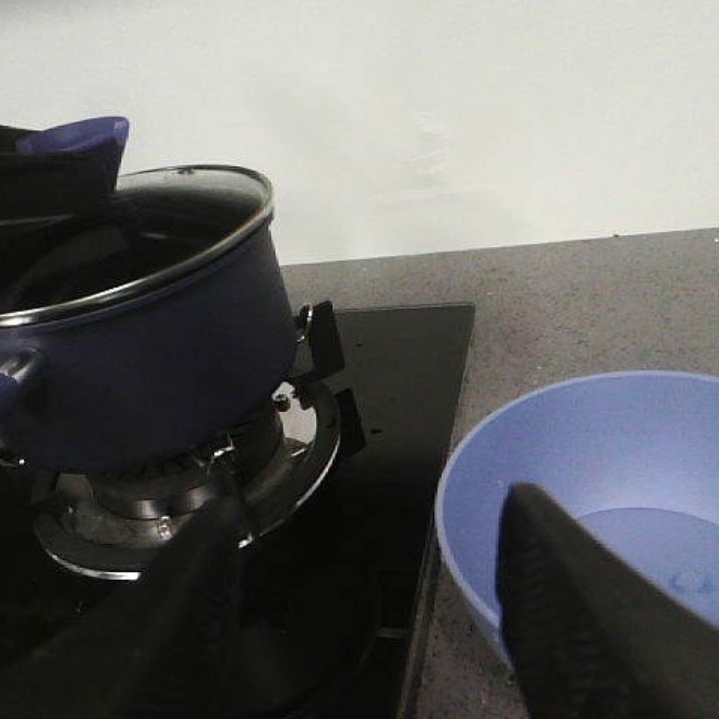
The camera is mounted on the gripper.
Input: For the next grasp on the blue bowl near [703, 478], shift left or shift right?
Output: Right.
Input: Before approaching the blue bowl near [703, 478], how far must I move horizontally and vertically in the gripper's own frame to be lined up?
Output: Right: 14.3cm and down: 9.3cm.
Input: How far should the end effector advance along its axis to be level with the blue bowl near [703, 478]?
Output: 17.3cm.
